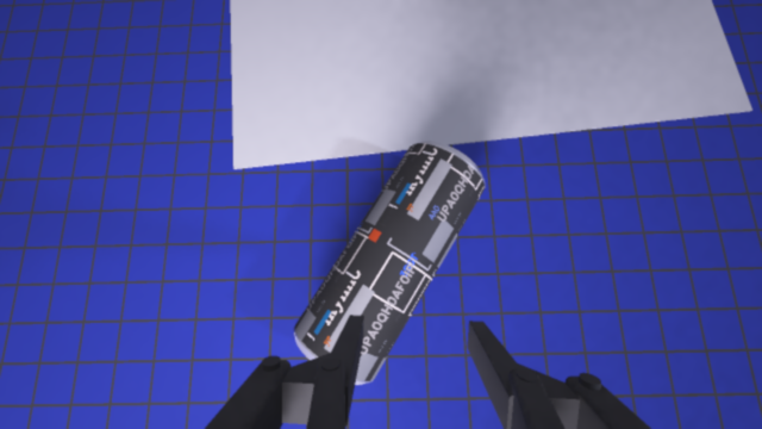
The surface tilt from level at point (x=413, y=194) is 15 deg.
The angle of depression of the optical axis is 79 deg.
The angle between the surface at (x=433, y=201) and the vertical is 81 deg.
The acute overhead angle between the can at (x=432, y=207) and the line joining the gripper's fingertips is 61 deg.
